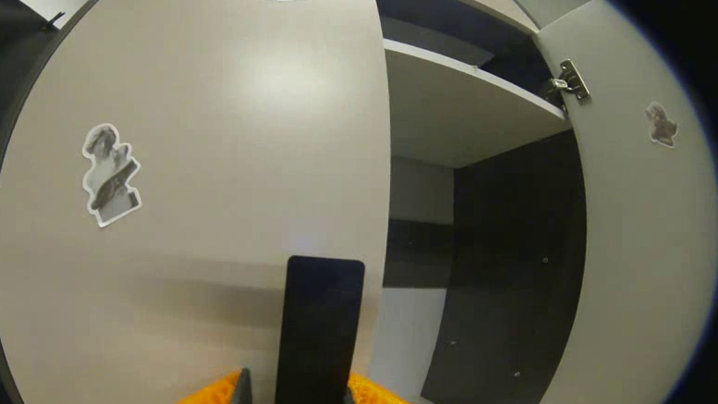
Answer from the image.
Given the tall black handle at 315,350 and the surface at 346,95, return the one closer to the camera. Tell me briefly. I'd say the tall black handle at 315,350.
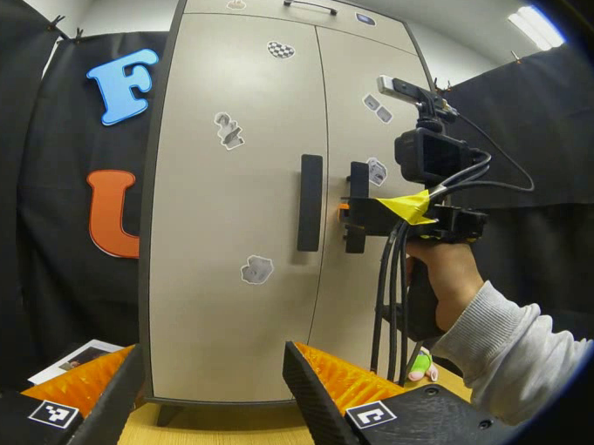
Given the small green toy at 420,362 and the surface at 255,265, return the one closer to the camera. Tell me briefly. I'd say the surface at 255,265.
